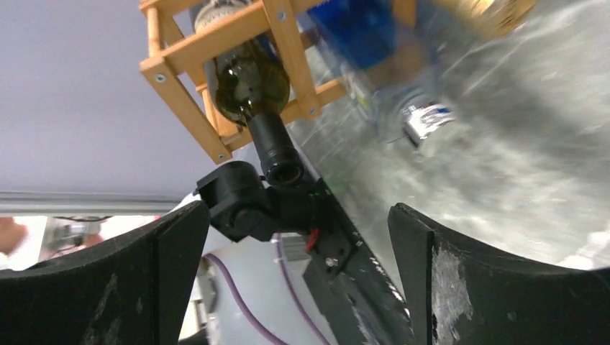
After spinning the image half a turn, is the rack near x=178, y=50 on the left-hand side?
No

If the camera pans steadily, which direction, right or left, keeps the rack near x=178, y=50 in view the longest?
Left

